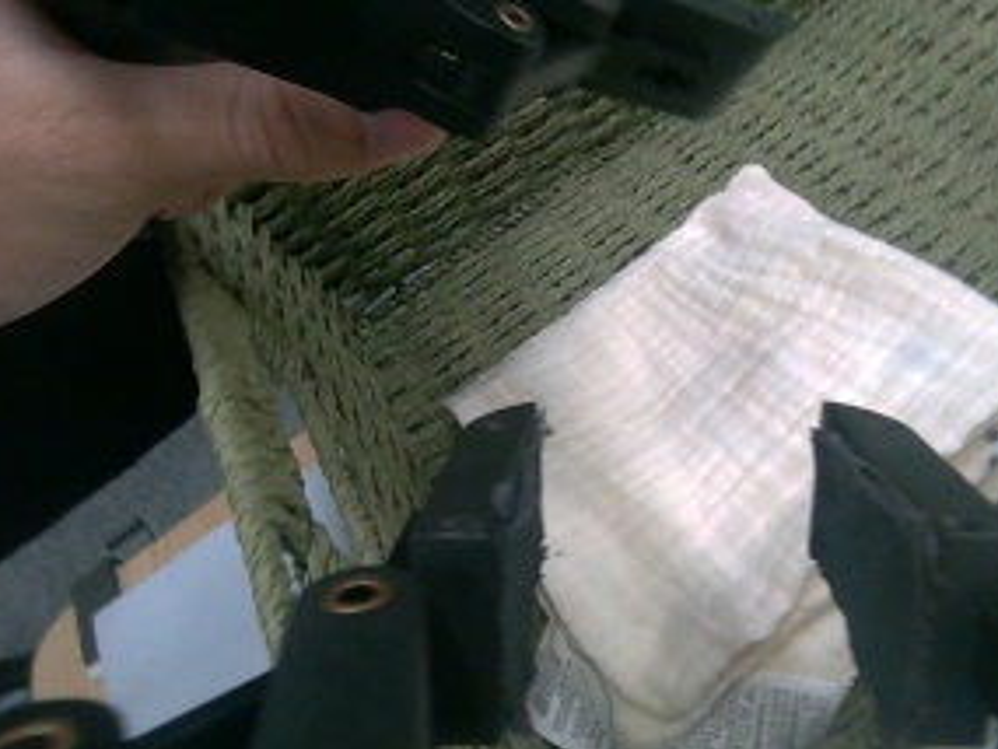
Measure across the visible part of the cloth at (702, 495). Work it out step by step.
Real size ≈ 14.2 cm
Opposite edges: (550, 615), (969, 287)
Apparent size = √((969 − 550)² + (615 − 287)²) = 532 px
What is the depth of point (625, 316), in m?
0.26
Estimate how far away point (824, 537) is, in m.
0.10
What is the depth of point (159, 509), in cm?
116.9
